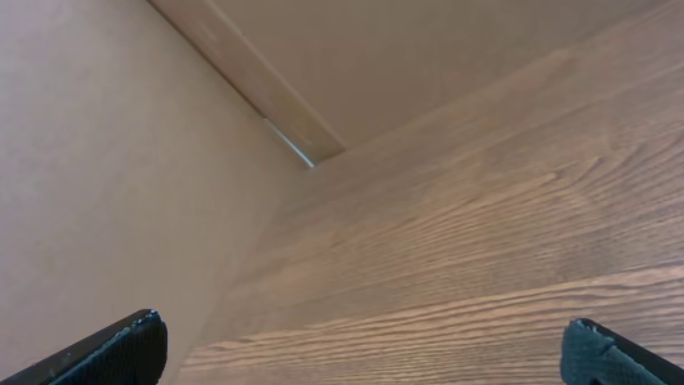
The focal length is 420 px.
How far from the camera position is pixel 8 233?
0.480 m

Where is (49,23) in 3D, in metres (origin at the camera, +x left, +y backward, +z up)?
(0.379, -0.560, 0.220)

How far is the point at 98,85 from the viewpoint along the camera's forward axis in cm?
58.4

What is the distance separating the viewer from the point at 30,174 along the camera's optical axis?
1.660ft

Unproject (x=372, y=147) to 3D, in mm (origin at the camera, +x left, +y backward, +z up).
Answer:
(-51, -680, 74)

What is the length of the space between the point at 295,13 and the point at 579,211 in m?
0.460

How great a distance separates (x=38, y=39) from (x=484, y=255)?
0.596 m

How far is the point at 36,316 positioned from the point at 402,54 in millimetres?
546

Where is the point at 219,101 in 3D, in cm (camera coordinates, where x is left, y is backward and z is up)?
(20.6, -71.7, 15.5)

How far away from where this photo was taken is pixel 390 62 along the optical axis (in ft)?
1.963

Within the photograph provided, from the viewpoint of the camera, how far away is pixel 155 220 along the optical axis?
59.2cm

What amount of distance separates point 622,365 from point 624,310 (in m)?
0.199

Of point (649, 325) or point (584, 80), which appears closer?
point (649, 325)

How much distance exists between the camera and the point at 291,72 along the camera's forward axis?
2.177ft

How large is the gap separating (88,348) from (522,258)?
297 mm

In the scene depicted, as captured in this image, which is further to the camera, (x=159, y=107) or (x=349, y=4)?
(x=159, y=107)

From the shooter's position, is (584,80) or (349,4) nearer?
(584,80)

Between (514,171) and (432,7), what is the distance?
26.2 centimetres

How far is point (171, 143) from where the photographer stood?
63.7 cm

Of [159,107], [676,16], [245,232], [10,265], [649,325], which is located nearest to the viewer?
[649,325]

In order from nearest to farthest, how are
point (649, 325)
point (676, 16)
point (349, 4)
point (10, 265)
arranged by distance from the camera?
1. point (649, 325)
2. point (676, 16)
3. point (10, 265)
4. point (349, 4)

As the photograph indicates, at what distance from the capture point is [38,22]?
550 millimetres

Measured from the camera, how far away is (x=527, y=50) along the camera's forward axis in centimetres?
52.9
